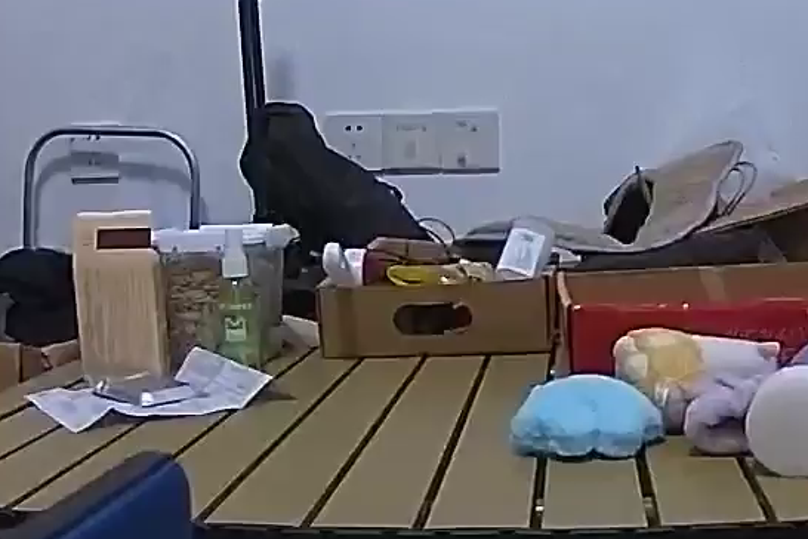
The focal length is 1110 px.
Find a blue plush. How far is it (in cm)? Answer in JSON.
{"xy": [579, 415], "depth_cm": 65.9}
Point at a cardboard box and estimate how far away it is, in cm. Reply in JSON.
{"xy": [366, 322], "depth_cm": 101.5}
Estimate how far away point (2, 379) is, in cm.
101.0
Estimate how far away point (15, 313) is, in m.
1.20
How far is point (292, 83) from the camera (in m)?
1.63
